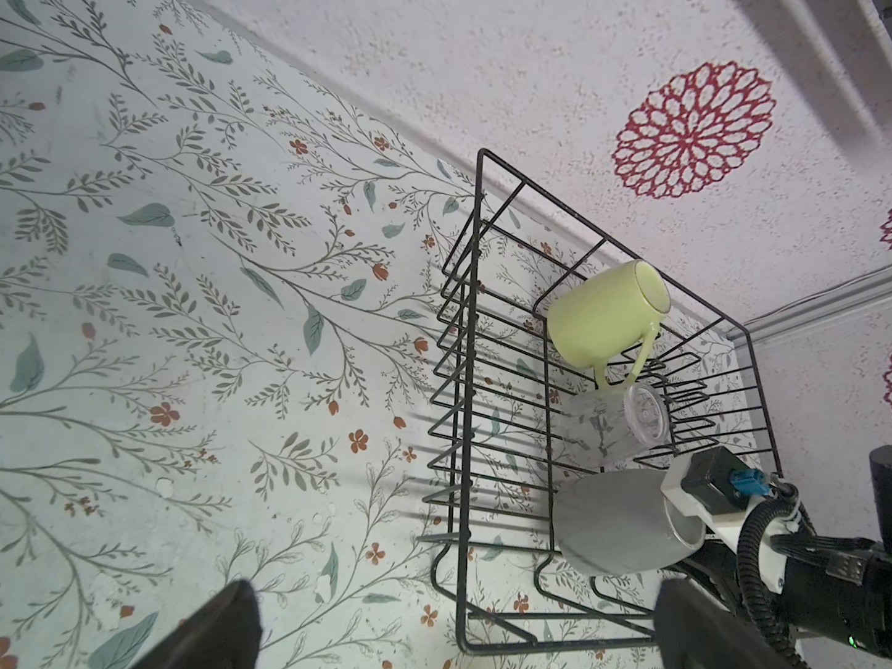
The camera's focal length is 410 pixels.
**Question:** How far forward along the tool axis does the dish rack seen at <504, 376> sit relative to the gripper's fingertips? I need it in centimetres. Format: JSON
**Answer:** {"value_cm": 30.7}

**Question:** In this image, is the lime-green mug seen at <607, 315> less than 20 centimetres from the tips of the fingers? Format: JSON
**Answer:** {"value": false}

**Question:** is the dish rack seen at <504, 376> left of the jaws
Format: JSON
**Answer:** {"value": false}

